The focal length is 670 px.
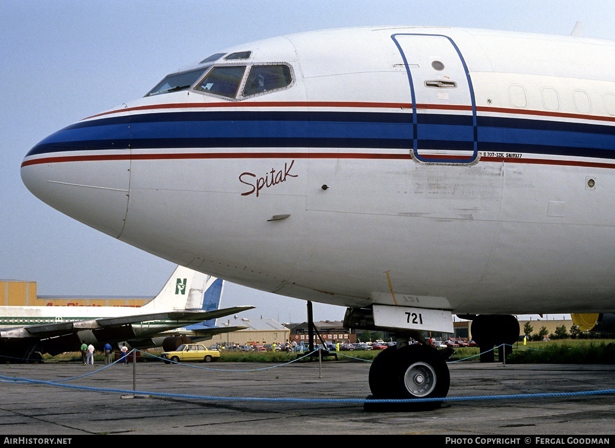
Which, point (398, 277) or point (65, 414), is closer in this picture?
point (398, 277)

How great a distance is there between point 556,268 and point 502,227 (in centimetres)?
107

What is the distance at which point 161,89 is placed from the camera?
355 inches

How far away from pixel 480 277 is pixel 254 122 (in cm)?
358

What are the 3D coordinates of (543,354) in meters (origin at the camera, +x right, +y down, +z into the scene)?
(10.27, 5.68, 28.98)

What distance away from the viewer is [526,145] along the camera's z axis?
858 centimetres

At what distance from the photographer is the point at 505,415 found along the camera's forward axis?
29.2ft

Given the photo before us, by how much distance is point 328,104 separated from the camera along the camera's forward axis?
8461 mm

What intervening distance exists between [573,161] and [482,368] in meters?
17.4

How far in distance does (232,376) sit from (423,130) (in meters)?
16.9

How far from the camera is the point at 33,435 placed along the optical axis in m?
7.43

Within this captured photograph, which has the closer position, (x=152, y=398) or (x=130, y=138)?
(x=130, y=138)

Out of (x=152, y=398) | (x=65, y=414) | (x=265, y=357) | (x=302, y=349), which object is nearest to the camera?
(x=65, y=414)

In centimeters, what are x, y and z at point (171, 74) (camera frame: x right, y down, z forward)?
(-188, -206, 920)

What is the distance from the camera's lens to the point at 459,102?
28.2 feet

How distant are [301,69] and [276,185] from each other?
5.40 ft

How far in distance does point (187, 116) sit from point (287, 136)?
4.20ft

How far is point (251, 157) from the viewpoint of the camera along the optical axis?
26.8ft

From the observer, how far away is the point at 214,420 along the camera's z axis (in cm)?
909

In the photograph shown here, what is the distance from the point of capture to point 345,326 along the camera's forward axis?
9.82 m

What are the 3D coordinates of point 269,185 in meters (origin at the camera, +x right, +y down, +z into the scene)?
(-0.46, -0.47, 8.15)

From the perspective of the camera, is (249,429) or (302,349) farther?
(302,349)

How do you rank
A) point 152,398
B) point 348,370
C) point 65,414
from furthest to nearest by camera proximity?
1. point 348,370
2. point 152,398
3. point 65,414
